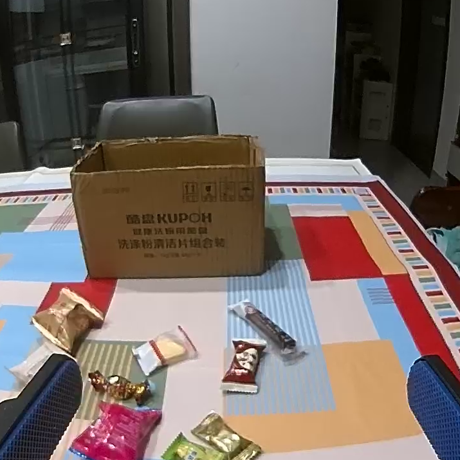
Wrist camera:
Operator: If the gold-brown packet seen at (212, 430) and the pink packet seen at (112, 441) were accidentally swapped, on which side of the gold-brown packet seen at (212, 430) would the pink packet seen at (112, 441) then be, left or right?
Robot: Right
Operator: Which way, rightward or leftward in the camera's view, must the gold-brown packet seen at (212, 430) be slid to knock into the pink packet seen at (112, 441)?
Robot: Leftward
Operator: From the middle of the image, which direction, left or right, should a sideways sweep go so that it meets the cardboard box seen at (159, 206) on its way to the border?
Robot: Left
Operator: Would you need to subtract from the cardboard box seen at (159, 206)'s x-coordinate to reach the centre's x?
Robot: No
